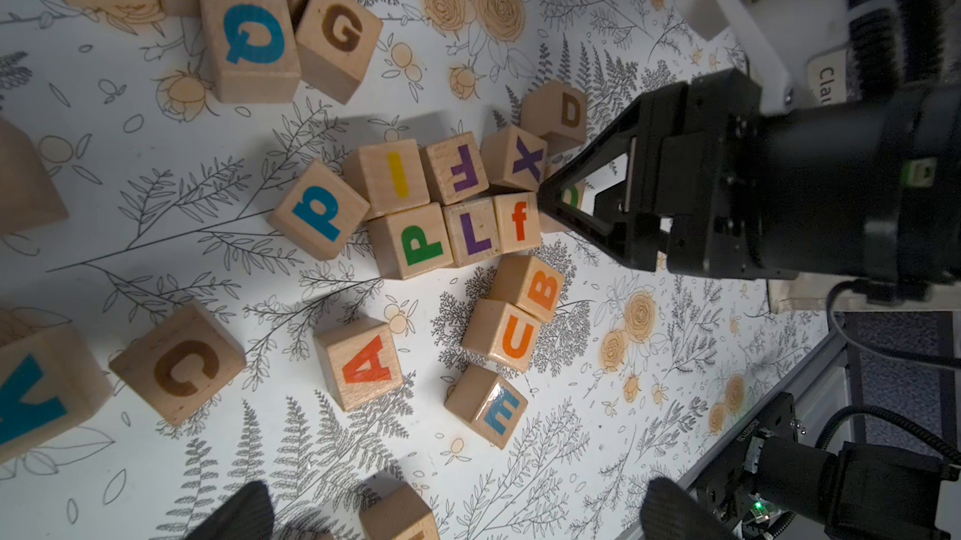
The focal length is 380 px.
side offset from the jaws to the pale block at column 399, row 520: left 2.6 centimeters
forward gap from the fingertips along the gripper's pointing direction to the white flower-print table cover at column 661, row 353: 20.7 centimeters
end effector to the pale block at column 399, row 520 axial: 5.5 centimeters
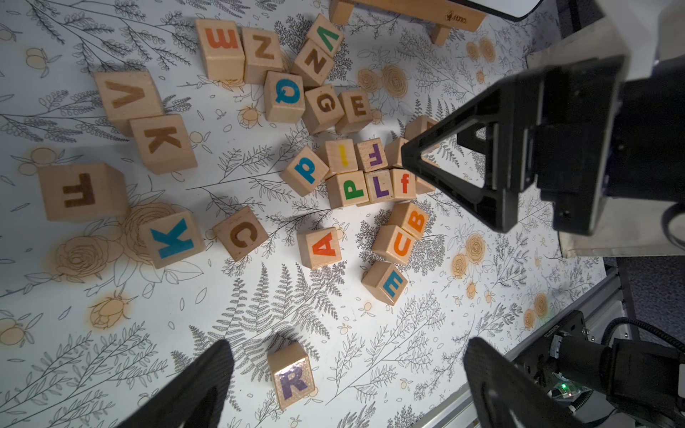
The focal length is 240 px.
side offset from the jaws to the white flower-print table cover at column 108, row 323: left 16.6 centimeters
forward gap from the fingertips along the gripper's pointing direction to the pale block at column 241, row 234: 9.3 centimeters
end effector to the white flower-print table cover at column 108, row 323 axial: 5.4 centimeters
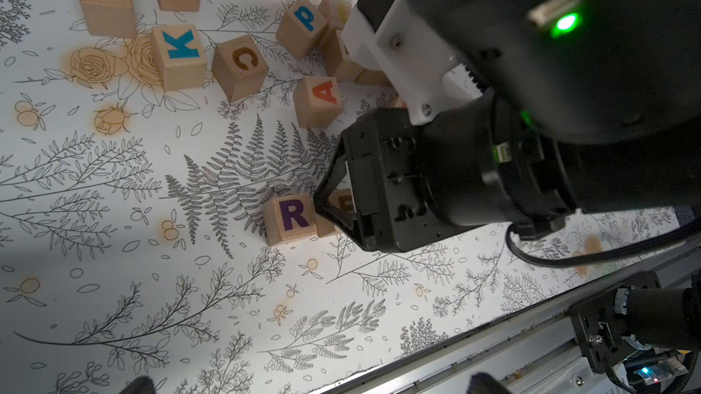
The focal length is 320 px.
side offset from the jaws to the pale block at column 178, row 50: left 8.9 centimeters
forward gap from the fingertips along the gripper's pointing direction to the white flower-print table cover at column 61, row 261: 9.6 centimeters
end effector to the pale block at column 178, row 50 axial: 17.9 centimeters
